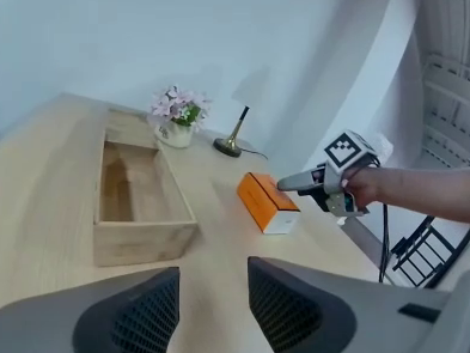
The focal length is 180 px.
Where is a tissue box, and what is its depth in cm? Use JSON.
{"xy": [273, 210], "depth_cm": 35.9}
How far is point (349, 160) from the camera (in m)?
0.27
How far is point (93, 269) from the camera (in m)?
0.17
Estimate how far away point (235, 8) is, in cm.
62.7
